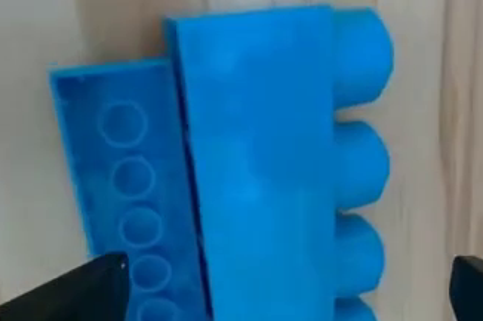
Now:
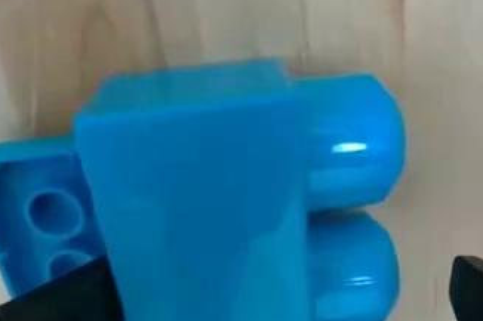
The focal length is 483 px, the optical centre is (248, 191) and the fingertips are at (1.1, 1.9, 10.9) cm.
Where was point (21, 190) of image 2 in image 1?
[96, 103]
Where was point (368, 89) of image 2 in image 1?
[364, 17]
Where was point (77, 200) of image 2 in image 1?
[144, 111]
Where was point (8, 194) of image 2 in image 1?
[84, 107]
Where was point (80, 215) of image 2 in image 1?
[145, 125]
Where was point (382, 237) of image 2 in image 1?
[374, 137]
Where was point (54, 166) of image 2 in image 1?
[129, 80]
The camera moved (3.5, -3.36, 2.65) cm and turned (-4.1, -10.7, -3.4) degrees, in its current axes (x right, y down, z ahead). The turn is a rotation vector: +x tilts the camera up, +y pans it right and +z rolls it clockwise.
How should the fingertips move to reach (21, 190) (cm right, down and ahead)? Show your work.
Same point in image 1: (96, 103)
Lens distortion: small
With the camera's turn undone = (96, 103) rotated by (4.1, 10.7, 3.4) degrees = (195, 65)
Parallax in x = 195 - 21 = 174 px
Pixels from centre = 195 - 248 = -53 px
Depth = (focal length × move right - pixels from centre × move ahead) / parallax = (483 × 3.5 - (-53) × 2.65) / 174 = (1690.5 - (-140.45)) / 174 = 1830.95 / 174 = 10.5 cm
Right of the camera = (x - centre x) × depth / focal length = (21 - 248) × 10.5 / 483 = -4.9 cm
Down from the camera = (y - centre y) × depth / focal length = (190 - 191) × 10.5 / 483 = 0.0 cm
From the fingertips = (right, down, depth) - fingertips = (-4.9, 0.0, 10.5) - (1.1, 1.9, 10.9) = (-6.0, -1.9, -0.4) cm
Would closing now pinch that exact spot? no
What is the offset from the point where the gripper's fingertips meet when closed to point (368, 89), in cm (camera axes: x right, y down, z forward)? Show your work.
Same point in image 1: (364, 17)
Lens distortion: small
With the camera's turn undone = (364, 17) rotated by (4.1, 10.7, 3.4) degrees = (483, -26)
Parallax in x = 483 - 368 = 115 px
Pixels from centre = 483 - 248 = 235 px
Depth = (focal length × move right - pixels from centre × move ahead) / parallax = (483 × 3.5 - 235 × 2.65) / 115 = (1690.5 - 622.75) / 115 = 1067.75 / 115 = 9.3 cm
Right of the camera = (x - centre x) × depth / focal length = (368 - 248) × 9.3 / 483 = 2.3 cm
Down from the camera = (y - centre y) × depth / focal length = (89 - 191) × 9.3 / 483 = -2.0 cm
From the fingertips = (right, down, depth) - fingertips = (2.3, -2.0, 9.3) - (1.1, 1.9, 10.9) = (1.2, -3.9, -1.6) cm
Would closing now pinch that exact spot? no
